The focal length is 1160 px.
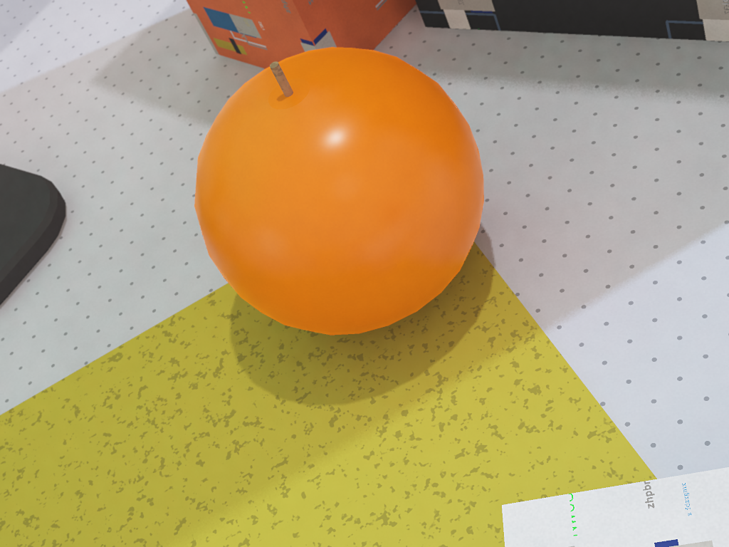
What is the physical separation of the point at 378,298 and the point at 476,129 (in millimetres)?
106

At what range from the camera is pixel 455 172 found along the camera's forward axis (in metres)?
0.309

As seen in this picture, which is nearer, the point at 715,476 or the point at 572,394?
the point at 715,476

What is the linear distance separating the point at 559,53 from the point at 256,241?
0.154m

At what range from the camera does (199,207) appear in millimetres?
322

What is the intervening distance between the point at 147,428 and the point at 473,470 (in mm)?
107

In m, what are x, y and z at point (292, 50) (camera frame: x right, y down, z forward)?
(-0.027, -0.083, 0.430)

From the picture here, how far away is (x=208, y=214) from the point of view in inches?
12.44

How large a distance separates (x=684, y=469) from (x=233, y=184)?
0.444 feet

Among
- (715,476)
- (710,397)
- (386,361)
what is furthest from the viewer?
(386,361)

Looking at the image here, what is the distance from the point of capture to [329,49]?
326 millimetres

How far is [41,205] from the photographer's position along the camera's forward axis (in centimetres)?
43.3

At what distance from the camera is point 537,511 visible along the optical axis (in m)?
0.263

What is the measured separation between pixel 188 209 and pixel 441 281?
133mm

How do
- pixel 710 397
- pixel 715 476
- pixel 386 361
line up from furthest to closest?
pixel 386 361 → pixel 710 397 → pixel 715 476

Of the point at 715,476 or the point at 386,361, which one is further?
the point at 386,361

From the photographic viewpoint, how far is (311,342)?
0.354 m

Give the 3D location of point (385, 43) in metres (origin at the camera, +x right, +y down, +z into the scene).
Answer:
(0.008, -0.088, 0.442)

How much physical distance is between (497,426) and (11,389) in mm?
172

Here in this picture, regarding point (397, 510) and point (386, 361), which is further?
point (386, 361)

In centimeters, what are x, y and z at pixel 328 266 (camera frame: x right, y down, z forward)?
(-0.9, -0.2, 30.1)

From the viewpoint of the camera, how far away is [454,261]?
0.319 meters

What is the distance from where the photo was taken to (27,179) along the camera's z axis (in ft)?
1.467
